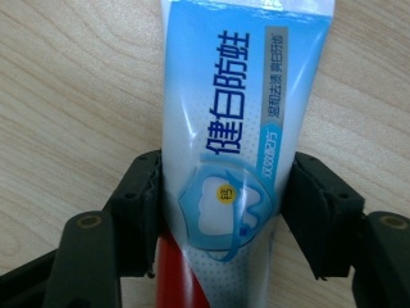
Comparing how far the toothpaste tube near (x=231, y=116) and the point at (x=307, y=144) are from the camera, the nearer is the toothpaste tube near (x=231, y=116).
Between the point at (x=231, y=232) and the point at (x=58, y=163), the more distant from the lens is the point at (x=58, y=163).
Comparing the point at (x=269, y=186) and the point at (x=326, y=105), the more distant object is the point at (x=326, y=105).
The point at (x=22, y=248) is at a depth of 112 mm.
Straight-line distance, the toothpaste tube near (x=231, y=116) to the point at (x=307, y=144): 47 mm.
